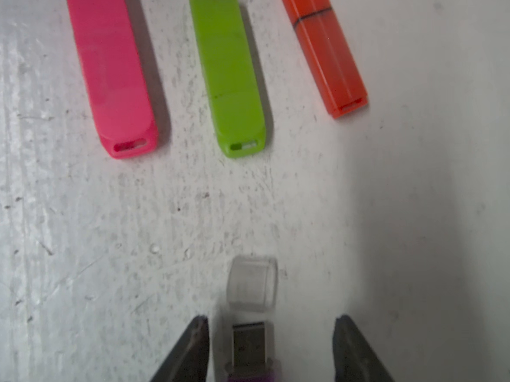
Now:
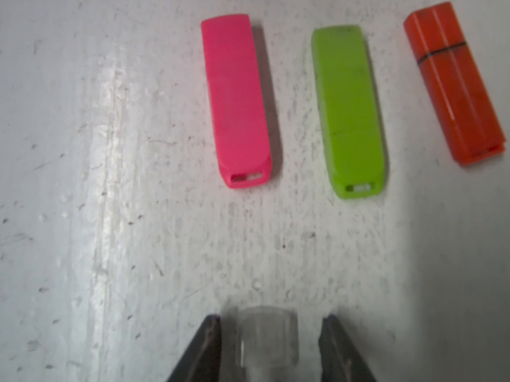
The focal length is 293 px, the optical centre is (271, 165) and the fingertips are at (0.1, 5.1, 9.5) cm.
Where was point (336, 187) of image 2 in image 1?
[223, 148]
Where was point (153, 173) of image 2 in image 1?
[28, 152]
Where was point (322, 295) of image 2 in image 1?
[219, 249]
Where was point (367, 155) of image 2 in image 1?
[248, 115]
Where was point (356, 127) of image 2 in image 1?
[236, 91]
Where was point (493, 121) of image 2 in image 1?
[356, 77]
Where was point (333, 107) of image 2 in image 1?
[213, 72]
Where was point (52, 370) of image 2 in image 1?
out of view
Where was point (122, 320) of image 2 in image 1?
[10, 306]
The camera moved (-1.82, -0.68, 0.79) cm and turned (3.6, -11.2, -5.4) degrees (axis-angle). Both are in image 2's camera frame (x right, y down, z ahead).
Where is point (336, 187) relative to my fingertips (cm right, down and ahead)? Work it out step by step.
In image 1: (223, 148)
Lens distortion: small
Corrected for the turn = (223, 148) rotated by (-3.6, 11.2, 5.4) degrees = (282, 165)
Parallax in x = 282 - 336 = -54 px
Pixels from centre = 282 - 271 = 11 px
Depth = (focal length * move right - pixels from centre * move ahead) / parallax = (293 * (-1.82) - 11 * 0.79) / (-54) = (-533.26 - 8.69) / (-54) = -541.95 / (-54) = 10.0 cm
Right of the camera = (x - centre x) * depth / focal length = (336 - 271) * 10.0 / 293 = 2.2 cm
Down from the camera = (y - centre y) * depth / focal length = (187 - 165) * 10.0 / 293 = 0.8 cm
From the fingertips = (right, down, depth) - fingertips = (2.2, 0.8, 10.0) - (0.1, 5.1, 9.5) = (2.1, -4.3, 0.5) cm
Between the fingers? no
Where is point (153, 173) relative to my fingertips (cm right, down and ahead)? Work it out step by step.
In image 1: (28, 152)
Lens distortion: small
Corrected for the turn = (28, 152) rotated by (-3.6, 11.2, 5.4) degrees = (114, 153)
Parallax in x = 114 - 153 = -39 px
Pixels from centre = 114 - 271 = -157 px
Depth = (focal length * move right - pixels from centre * move ahead) / parallax = (293 * (-1.82) - (-157) * 0.79) / (-39) = (-533.26 - (-124.03)) / (-39) = -409.23 / (-39) = 10.5 cm
Right of the camera = (x - centre x) * depth / focal length = (153 - 271) * 10.5 / 293 = -4.2 cm
Down from the camera = (y - centre y) * depth / focal length = (173 - 165) * 10.5 / 293 = 0.3 cm
From the fingertips = (right, down, depth) - fingertips = (-4.2, 0.3, 10.5) - (0.1, 5.1, 9.5) = (-4.3, -4.8, 1.0) cm
Between the fingers? no
